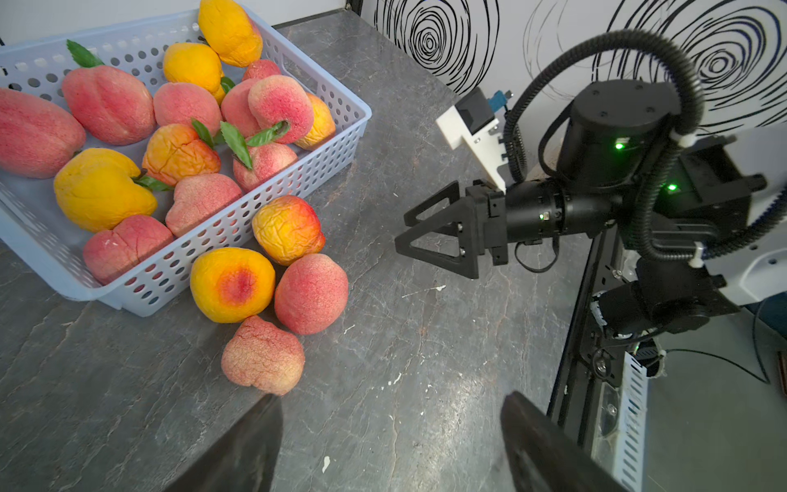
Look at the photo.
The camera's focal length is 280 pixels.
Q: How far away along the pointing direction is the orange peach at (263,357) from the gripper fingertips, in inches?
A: In the pointing direction, the distance still to close between the jaws and the orange peach at (263,357) is 4.0 in.
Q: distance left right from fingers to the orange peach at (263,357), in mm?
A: To line the gripper up with the orange peach at (263,357), it needs to move 104 mm to the left.
